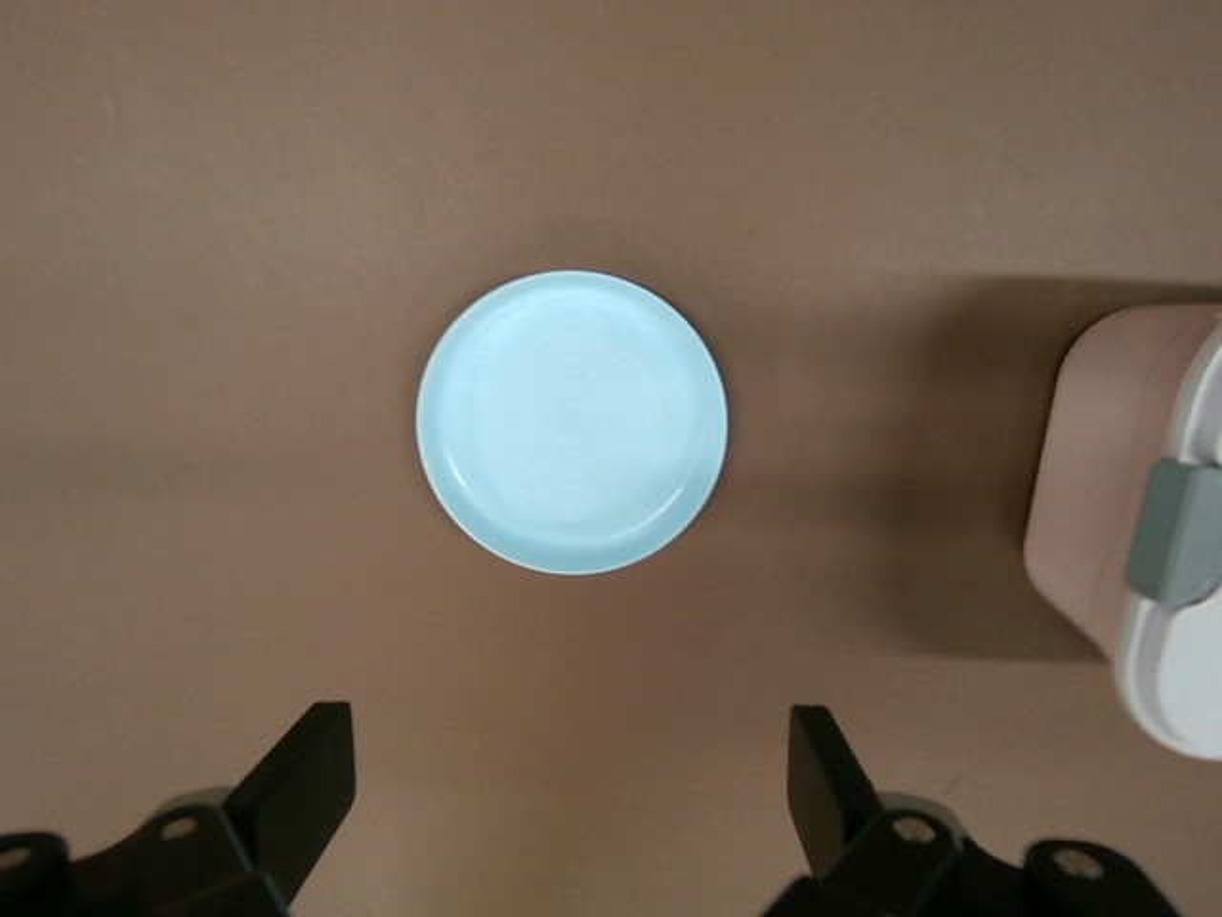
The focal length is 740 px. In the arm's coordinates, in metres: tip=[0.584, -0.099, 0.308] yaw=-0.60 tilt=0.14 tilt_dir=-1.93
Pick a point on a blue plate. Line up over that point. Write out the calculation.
Blue plate: at (569, 423)
Spot straight below the gripper: (583, 459)
Offset right in the image ≈ -0.008 m
Offset up in the image ≈ 0.022 m
Image right, in the arm's axes = (cos(yaw), sin(yaw)) = (cos(-0.60), sin(-0.60)) = (0.825, -0.565)
Image up, in the arm's axes = (-sin(yaw), cos(yaw)) = (0.565, 0.825)
Move = offset right × image right + offset up × image up = -0.008 × (0.825, -0.565) + 0.022 × (0.565, 0.825) = (0.006, 0.023) m
Target = tip + move = (0.584, -0.099) + (0.006, 0.023) = (0.590, -0.076) m
Length of the move = √(0.006² + 0.023²) = 0.024 m
Lined up before the move (within 0.02 m)? 0.024 ≥ 0.02, so no
